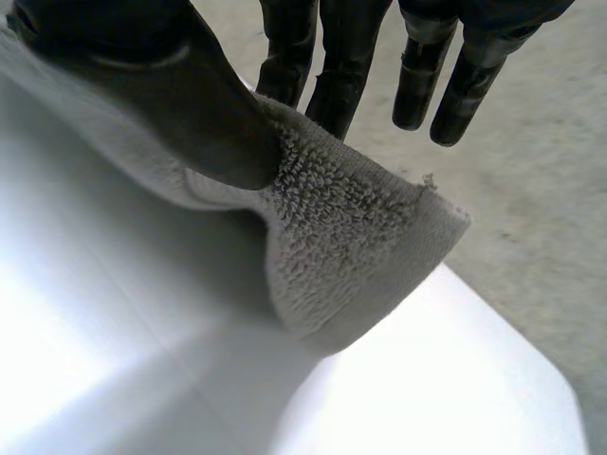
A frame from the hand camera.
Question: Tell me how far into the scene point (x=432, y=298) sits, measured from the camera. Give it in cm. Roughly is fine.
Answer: 58 centimeters from the camera.

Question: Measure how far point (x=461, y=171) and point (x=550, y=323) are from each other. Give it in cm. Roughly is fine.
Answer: Somewhere around 29 centimeters.

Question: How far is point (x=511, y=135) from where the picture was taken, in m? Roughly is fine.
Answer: I'd say 0.59 meters.

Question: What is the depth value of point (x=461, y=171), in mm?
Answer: Depth: 638 millimeters.

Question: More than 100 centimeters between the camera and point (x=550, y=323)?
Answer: no

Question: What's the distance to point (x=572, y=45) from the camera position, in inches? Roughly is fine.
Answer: The depth is 21 inches.

